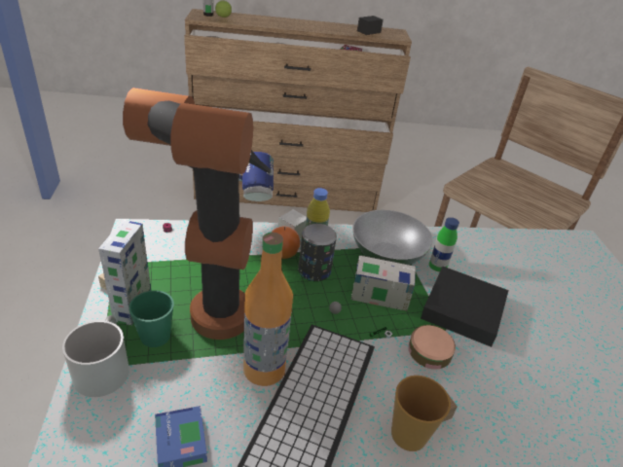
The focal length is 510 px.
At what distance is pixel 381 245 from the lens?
4.084 feet

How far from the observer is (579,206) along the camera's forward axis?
193.6 cm

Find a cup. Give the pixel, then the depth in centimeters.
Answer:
(421,406), 85.1 centimeters

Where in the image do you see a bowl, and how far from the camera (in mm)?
[391,236], 1266 mm

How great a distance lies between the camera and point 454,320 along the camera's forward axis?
103.0 cm

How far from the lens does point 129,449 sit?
0.788 meters

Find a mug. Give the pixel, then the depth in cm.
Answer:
[94, 348], 90.5 cm

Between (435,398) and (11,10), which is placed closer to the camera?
(435,398)

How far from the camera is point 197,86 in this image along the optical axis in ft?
7.116

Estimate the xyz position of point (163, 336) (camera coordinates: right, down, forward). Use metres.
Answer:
(-0.269, 0.186, 0.932)

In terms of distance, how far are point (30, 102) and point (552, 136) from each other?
2.135 metres

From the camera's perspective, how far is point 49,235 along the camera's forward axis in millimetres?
2212

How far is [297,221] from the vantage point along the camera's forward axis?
3.979 ft

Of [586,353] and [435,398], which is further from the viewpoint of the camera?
[586,353]

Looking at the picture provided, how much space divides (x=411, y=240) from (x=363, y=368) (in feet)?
1.353

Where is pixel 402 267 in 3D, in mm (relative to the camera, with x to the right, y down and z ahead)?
(191, 71, 1078)

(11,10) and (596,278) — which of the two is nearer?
(596,278)

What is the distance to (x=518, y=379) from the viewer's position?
96.6cm

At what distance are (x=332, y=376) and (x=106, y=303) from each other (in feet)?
1.544

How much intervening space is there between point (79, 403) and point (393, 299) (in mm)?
613
